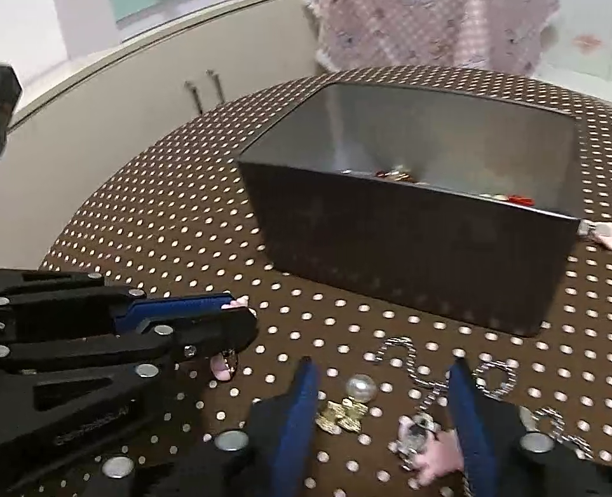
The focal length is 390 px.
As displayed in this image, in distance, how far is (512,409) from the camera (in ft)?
0.255

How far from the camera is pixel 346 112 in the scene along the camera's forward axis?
22.5cm

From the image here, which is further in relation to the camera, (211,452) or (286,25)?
(286,25)

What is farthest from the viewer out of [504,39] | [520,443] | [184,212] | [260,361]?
[504,39]

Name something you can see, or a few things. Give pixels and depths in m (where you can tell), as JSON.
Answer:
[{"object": "pink pendant", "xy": [434, 451], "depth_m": 0.118}, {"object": "pink charm", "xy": [221, 365]}, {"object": "box", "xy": [415, 238], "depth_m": 0.143}, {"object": "silver chain", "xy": [447, 378]}, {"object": "pearl earring", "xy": [351, 403], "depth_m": 0.143}]

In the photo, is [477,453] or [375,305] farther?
[375,305]

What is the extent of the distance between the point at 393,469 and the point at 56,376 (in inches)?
4.52

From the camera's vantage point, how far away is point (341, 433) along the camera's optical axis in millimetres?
137

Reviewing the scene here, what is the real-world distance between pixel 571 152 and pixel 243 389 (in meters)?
0.185

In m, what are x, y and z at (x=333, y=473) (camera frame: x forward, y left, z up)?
(0.126, -0.007, -0.081)

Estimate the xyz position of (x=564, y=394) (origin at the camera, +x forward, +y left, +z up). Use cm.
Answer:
(12.4, -10.1, -5.9)

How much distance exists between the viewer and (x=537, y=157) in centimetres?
17.9

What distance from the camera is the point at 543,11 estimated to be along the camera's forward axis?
3.269 ft

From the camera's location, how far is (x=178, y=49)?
0.738 metres

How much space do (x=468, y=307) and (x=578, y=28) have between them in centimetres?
159.8

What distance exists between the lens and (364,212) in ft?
0.484

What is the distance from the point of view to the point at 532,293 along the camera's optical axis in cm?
13.0

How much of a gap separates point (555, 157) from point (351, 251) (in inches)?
4.74
